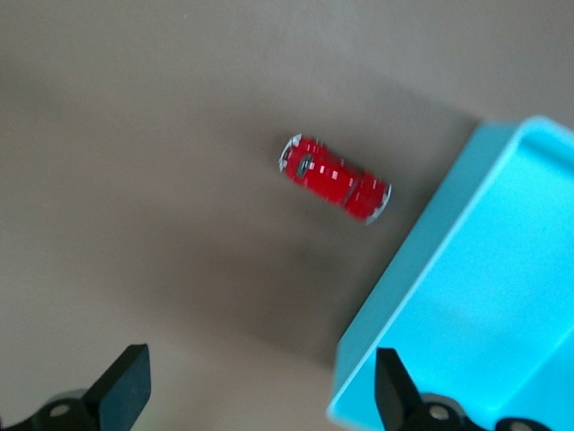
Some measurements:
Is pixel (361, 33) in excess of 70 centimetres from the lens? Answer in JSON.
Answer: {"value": false}
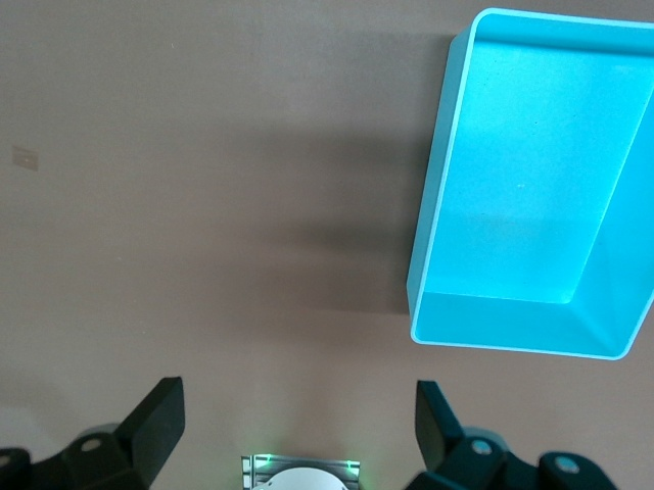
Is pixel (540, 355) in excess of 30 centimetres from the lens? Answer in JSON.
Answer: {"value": true}
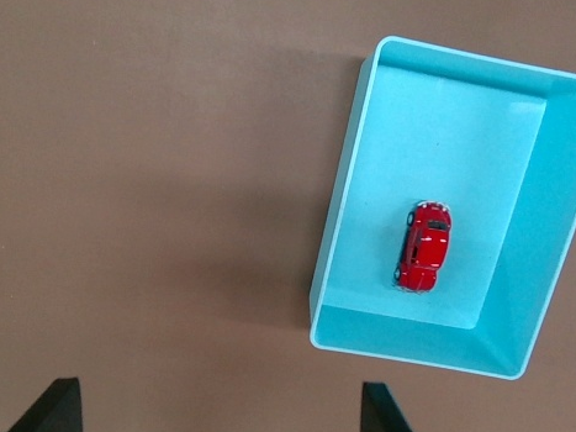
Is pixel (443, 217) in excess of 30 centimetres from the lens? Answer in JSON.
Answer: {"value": true}
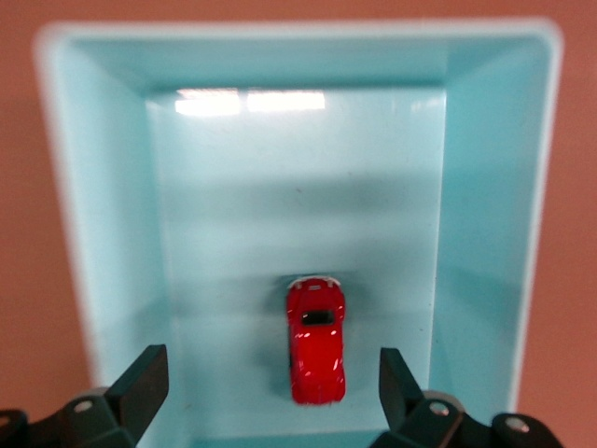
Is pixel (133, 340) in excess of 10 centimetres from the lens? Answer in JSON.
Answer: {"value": true}
